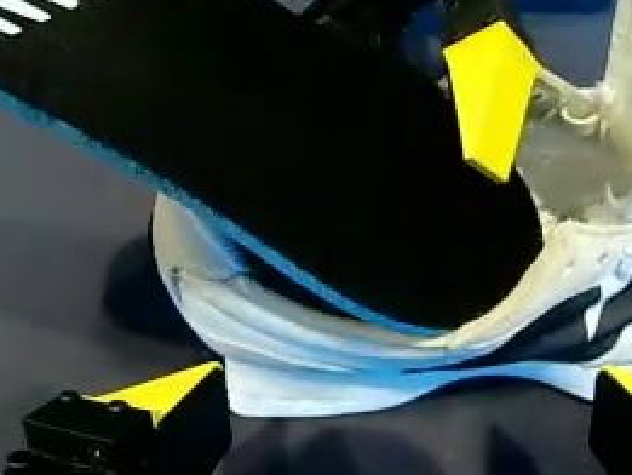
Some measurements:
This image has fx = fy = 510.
The estimated depth of pixel 148,296 from the camera is two hundred forty-one millimetres.
The photo places pixel 461,61 at a depth of one hundred thirty millimetres.
The distance from the camera to pixel 325,388 comes out to one hundred ninety-three millimetres.
From the viewpoint of this photo, pixel 340,422 is two hundred four millimetres away.
In this photo, of pixel 516,473 and pixel 69,158, the more distant one is pixel 69,158.
The 3D distance between pixel 148,296 and pixel 340,422 comes to one hundred eight millimetres.
In camera coordinates, pixel 35,258 has a depth of two hundred fifty-six millimetres.
